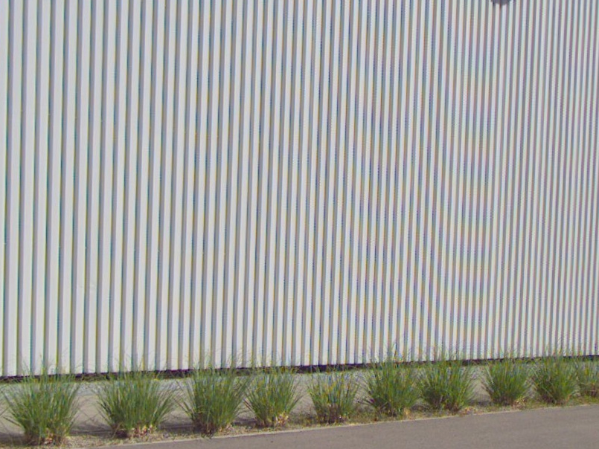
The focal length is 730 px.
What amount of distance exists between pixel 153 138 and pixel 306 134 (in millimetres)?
2213

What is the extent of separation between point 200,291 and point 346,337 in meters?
2.32

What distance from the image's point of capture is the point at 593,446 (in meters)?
6.70

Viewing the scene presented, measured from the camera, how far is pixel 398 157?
10817 millimetres

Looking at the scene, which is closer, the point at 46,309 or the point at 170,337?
the point at 46,309

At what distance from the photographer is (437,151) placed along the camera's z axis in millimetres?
11231

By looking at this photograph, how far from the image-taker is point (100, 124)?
27.7 feet

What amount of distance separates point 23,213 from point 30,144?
742mm

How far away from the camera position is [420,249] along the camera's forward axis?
36.1 ft

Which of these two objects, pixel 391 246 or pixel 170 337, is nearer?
pixel 170 337

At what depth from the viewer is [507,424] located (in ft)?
24.0

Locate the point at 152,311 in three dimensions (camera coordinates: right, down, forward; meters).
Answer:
(-1.78, 1.01, 8.73)

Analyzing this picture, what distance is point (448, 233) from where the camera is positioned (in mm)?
11375

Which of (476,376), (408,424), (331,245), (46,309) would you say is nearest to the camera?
(408,424)

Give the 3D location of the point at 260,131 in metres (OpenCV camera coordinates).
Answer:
(-0.53, -1.14, 9.59)

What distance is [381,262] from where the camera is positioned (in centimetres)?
1066

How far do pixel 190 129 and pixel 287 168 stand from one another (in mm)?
1432

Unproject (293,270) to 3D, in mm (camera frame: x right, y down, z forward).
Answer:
(-95, 594, 9799)

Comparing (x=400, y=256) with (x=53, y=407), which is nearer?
(x=53, y=407)

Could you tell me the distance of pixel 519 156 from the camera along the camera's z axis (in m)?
12.2

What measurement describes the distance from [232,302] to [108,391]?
3367 millimetres

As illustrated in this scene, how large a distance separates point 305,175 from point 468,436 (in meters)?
4.33

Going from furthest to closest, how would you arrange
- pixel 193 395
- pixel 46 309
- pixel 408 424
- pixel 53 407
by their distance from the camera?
pixel 46 309
pixel 408 424
pixel 193 395
pixel 53 407
